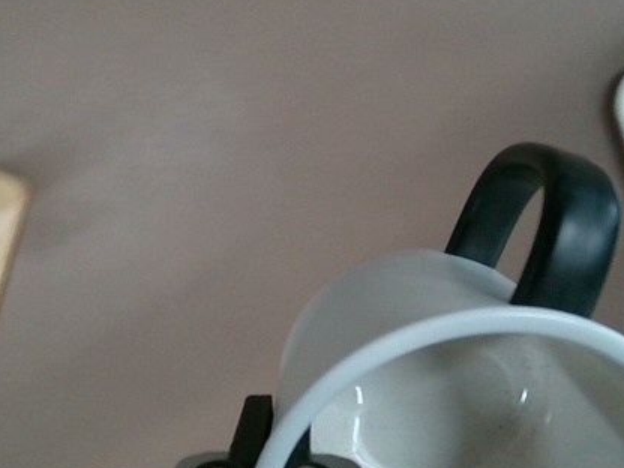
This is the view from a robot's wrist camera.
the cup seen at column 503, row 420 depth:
18.5 cm
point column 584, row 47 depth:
44.5 cm
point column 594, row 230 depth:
11.0 cm
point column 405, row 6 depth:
44.3 cm
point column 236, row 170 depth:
47.9 cm
